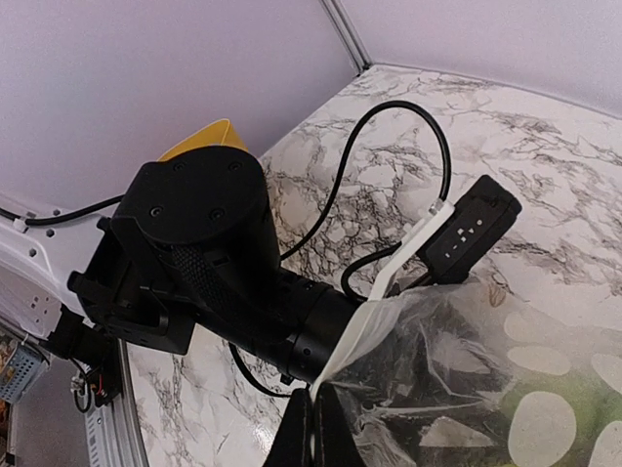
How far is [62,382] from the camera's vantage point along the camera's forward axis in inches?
20.03

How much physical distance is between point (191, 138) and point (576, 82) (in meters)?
0.607

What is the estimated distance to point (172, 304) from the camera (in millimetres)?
178

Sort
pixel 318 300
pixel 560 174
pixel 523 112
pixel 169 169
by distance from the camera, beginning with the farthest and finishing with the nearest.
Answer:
pixel 523 112
pixel 560 174
pixel 318 300
pixel 169 169

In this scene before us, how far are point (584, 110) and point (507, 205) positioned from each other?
353 millimetres

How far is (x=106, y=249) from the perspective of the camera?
0.186m

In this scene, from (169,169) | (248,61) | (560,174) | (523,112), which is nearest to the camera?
(169,169)

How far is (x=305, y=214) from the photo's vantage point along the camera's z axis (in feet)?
1.486

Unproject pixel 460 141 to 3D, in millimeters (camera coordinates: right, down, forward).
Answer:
(191, -117, 391)

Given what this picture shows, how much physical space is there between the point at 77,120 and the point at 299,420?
24.96 inches

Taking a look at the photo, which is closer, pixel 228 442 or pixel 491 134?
pixel 228 442

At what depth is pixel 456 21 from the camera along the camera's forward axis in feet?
1.369

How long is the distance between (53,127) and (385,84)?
2.021 ft

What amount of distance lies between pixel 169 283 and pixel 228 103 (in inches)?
21.46

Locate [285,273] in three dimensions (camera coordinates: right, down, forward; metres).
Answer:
(-0.014, 0.022, 0.190)

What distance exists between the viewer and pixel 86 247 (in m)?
0.181

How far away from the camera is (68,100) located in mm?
456

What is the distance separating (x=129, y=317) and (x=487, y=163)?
380 millimetres

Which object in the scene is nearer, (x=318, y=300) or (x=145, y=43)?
(x=318, y=300)

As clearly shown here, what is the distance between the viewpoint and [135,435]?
0.349 meters

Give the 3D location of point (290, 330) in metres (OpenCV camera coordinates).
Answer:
(-0.010, 0.050, 0.167)

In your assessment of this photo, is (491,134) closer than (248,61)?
Yes

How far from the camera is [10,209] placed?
166 millimetres
